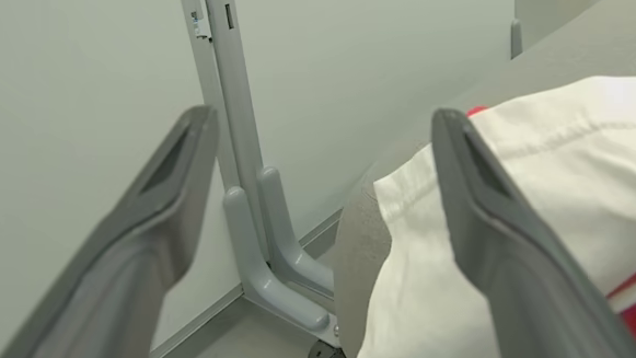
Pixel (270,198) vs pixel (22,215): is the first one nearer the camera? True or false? false
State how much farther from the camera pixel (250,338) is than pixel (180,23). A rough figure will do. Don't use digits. one hundred ninety-five millimetres
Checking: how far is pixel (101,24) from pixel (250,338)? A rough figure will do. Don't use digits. five hundred eight millimetres
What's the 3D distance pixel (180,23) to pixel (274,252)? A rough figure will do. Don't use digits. three hundred seventy-six millimetres
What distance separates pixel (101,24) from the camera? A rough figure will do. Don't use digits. five hundred seventy-two millimetres
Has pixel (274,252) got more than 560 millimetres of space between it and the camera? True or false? true
